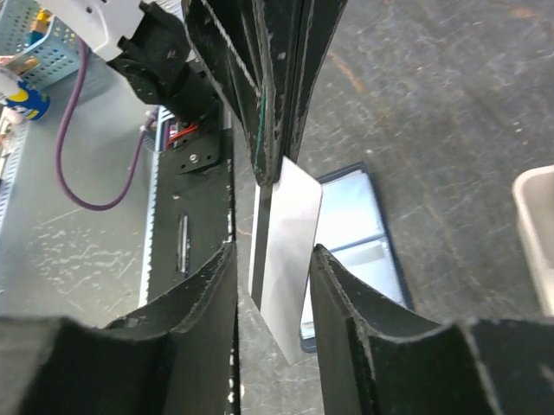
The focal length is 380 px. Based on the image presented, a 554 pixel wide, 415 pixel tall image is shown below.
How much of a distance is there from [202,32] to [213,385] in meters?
0.137

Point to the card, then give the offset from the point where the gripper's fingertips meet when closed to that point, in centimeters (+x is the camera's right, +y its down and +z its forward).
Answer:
(293,216), offset (0.8, -1.4, -0.6)

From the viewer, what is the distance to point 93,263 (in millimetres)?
503

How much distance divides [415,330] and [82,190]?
23.86 inches

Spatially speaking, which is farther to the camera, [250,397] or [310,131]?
[310,131]

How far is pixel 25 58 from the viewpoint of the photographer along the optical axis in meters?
0.686

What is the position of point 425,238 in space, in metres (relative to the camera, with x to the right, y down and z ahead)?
(0.130, 0.027, 0.328)

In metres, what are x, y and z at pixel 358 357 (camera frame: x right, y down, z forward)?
(0.013, 0.024, 0.060)

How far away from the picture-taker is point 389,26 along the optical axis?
0.435m

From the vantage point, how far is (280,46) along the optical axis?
126 millimetres

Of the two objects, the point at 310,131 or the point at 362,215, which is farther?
the point at 310,131

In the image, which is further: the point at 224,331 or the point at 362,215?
the point at 362,215

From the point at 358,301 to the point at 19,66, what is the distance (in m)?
0.842

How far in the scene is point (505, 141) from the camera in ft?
1.079

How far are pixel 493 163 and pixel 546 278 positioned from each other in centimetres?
13.1

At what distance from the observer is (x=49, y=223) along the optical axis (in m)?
0.583

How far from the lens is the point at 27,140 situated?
2.359ft

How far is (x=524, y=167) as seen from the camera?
314 millimetres

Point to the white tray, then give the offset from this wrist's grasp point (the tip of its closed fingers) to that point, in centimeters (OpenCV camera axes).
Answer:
[535, 243], offset (16.7, 0.6, 8.9)
